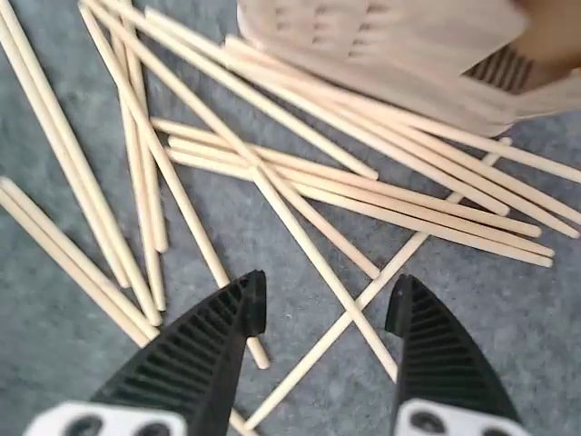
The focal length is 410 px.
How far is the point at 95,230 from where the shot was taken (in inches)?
7.91

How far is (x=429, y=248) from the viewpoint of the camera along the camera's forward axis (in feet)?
0.676

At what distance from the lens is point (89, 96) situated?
0.201 m

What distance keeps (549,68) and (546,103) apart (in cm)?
2.3

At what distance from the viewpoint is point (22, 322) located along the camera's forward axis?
20.7cm

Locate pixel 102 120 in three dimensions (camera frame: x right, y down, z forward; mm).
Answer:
(-97, -48, 202)

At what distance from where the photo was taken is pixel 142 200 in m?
0.200

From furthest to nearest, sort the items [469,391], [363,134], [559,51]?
[363,134], [559,51], [469,391]

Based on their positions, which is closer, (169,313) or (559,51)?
(559,51)

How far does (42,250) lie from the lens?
20.5 cm

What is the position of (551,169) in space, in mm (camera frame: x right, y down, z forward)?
(124, -24, 202)

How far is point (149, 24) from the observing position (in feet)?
0.646

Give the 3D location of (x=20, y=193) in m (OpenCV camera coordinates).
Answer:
(-0.135, -0.012, 0.199)

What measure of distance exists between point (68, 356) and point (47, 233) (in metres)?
0.063

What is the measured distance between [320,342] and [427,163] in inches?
4.06

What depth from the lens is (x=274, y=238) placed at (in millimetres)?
205

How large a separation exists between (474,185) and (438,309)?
4.40 inches

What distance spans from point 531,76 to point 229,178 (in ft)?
0.436

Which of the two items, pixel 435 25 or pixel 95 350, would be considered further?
pixel 95 350

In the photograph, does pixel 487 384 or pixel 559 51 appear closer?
pixel 487 384

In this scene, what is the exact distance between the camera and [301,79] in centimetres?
19.5

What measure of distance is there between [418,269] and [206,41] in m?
0.152

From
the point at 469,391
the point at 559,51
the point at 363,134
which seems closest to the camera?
the point at 469,391
